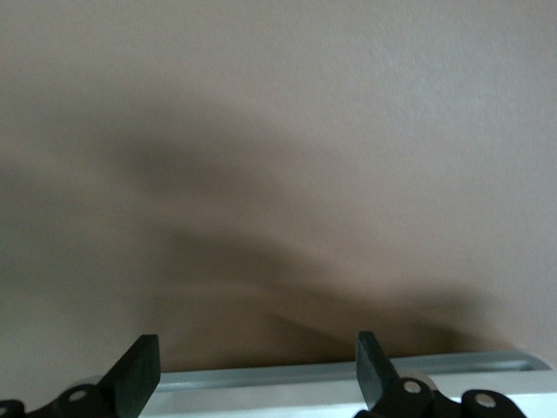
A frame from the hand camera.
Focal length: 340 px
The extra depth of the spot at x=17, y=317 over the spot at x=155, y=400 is 2 inches.
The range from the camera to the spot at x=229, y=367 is 10 inches.
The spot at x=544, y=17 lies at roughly 7 inches from the camera.
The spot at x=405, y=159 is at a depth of 8 inches.
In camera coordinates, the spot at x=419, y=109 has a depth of 7 inches.
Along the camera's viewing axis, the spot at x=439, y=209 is 8 inches out.
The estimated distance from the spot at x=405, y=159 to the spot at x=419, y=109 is 1 inch.
